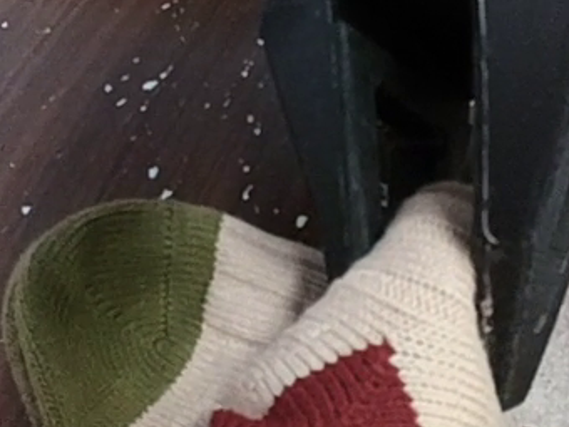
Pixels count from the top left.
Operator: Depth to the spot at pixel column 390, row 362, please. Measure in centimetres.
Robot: 7.8
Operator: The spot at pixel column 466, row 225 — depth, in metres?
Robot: 0.092
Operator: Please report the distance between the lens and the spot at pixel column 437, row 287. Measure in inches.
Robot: 3.3
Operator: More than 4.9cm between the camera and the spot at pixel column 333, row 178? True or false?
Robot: True
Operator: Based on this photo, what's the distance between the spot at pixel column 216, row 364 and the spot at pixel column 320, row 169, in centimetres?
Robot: 4.8
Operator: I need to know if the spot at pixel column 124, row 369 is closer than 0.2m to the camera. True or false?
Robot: True
